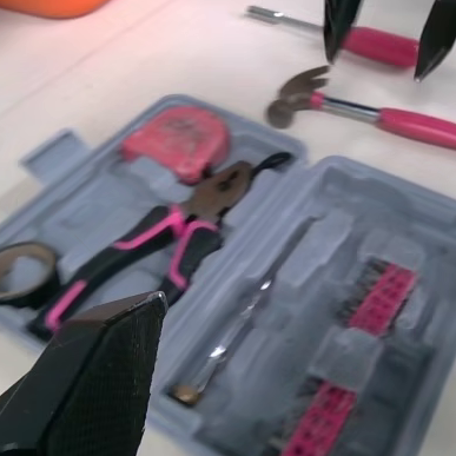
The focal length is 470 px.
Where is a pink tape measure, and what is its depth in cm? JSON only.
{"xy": [185, 137], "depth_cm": 31.1}
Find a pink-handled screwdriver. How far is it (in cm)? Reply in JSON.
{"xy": [384, 47], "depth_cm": 40.2}
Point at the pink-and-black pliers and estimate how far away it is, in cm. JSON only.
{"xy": [191, 224], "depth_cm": 27.2}
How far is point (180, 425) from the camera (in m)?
0.201
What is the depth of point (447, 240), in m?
0.285
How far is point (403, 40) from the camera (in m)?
0.398
